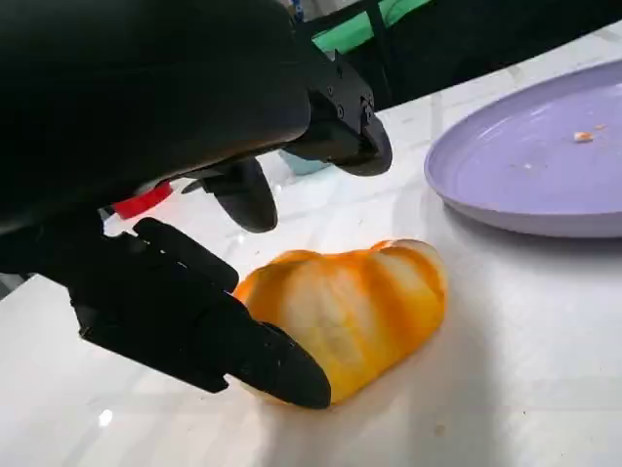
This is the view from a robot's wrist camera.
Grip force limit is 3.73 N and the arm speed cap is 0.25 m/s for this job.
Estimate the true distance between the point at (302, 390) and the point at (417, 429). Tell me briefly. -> Close to 4.7cm.
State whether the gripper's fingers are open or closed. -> The gripper's fingers are open.
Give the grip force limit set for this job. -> 3.73 N
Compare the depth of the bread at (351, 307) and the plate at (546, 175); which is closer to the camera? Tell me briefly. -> The bread, it seems.
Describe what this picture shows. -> A black robotic hand reaches toward an orange and cream bread-like item on a shiny white surface, with a purple plate to the right.
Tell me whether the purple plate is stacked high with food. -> No, the purple plate holds only a few small crumbs or scraps.
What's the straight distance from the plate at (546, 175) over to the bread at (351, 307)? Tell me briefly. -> 16.5cm
